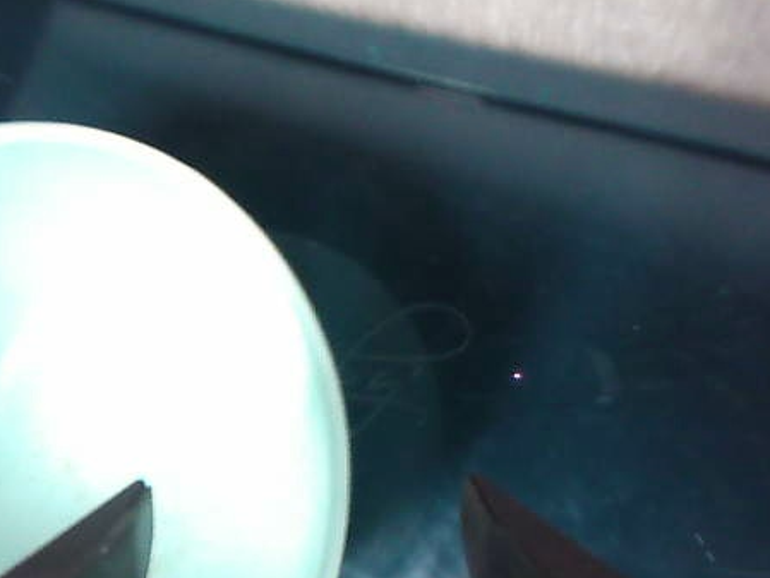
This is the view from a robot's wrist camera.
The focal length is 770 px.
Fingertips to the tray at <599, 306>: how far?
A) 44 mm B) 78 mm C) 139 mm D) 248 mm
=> B)
